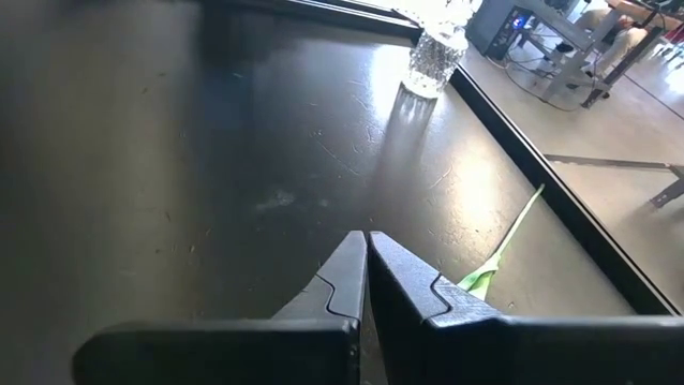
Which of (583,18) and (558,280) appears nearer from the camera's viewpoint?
(558,280)

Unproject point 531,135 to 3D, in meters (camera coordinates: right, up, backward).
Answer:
(1.318, 0.397, -2.410)

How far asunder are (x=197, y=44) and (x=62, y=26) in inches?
5.30

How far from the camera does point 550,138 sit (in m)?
2.472

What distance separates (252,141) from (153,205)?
0.368 ft

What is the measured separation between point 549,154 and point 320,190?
244.3 centimetres

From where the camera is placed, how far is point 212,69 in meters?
0.396

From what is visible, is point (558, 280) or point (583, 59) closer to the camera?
point (558, 280)

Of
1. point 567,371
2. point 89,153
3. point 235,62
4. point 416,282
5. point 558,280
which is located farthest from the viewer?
point 235,62

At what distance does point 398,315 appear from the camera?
75 mm

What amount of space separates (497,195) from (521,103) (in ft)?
8.945

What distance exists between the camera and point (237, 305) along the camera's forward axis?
0.229m

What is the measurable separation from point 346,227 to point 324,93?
0.667 ft

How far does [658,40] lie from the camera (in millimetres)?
2755

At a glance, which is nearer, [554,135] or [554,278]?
[554,278]

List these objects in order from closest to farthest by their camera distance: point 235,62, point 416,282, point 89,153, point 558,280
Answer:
1. point 416,282
2. point 89,153
3. point 558,280
4. point 235,62

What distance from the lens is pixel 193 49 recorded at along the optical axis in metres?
0.410

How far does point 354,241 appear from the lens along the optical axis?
9.6 centimetres

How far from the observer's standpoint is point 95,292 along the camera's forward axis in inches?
8.19

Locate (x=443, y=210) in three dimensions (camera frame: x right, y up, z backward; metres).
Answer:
(0.103, -0.018, -0.354)

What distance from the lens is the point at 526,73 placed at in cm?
318.1

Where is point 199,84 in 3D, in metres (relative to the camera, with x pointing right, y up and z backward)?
(-0.152, 0.116, -0.370)

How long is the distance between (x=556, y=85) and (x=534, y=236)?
122.06 inches
